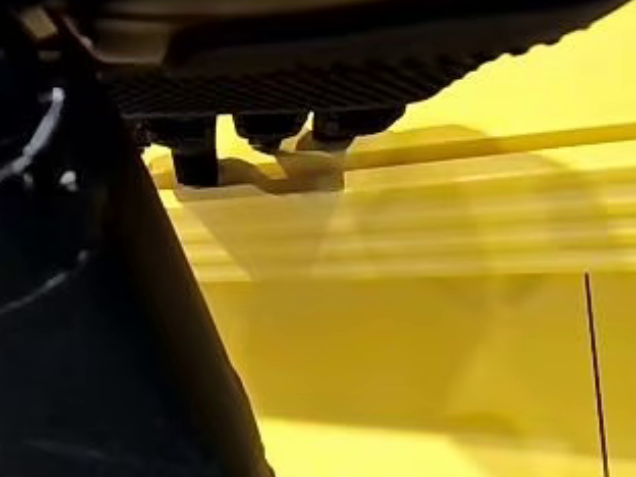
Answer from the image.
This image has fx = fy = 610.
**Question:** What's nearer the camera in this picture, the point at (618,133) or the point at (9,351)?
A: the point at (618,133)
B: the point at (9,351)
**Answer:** B

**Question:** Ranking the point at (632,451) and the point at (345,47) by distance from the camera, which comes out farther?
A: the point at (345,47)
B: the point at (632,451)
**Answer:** B

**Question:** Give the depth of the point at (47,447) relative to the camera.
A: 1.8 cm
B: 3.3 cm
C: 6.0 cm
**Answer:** C

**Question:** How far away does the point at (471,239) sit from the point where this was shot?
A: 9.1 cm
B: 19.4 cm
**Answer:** B

